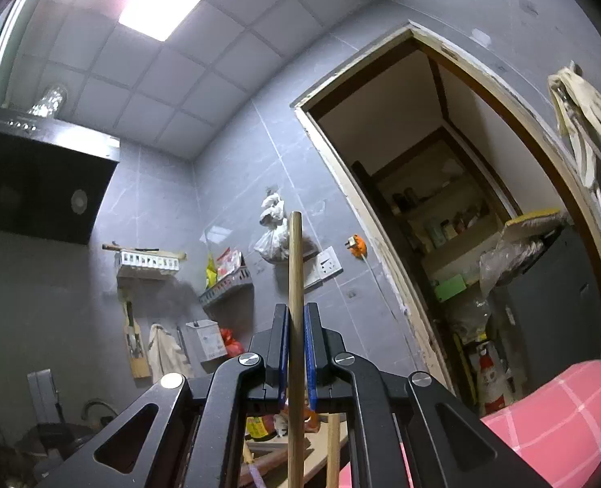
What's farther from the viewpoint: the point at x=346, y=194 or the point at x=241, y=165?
point at x=241, y=165
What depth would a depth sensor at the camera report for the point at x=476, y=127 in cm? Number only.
119.8
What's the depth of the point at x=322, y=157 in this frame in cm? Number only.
91.0
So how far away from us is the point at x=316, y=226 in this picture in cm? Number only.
88.0
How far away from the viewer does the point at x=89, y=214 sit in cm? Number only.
59.6
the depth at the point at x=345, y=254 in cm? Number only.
80.3
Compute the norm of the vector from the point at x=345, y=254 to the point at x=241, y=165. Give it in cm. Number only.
71.2
